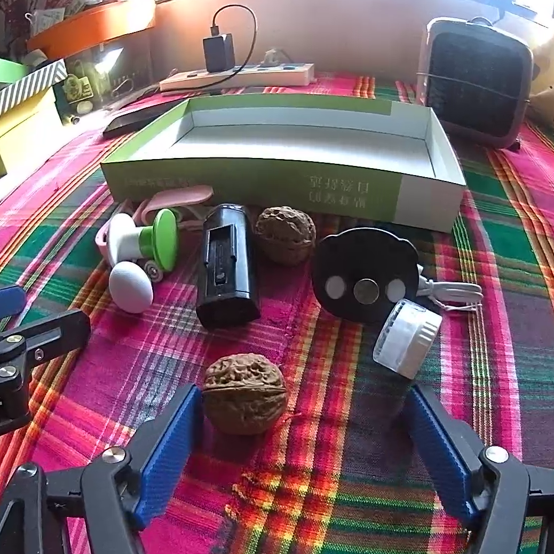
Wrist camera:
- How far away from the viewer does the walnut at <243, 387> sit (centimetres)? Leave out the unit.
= 10.3
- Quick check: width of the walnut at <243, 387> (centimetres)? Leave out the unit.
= 2.8
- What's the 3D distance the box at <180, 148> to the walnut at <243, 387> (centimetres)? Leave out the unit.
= 25.1
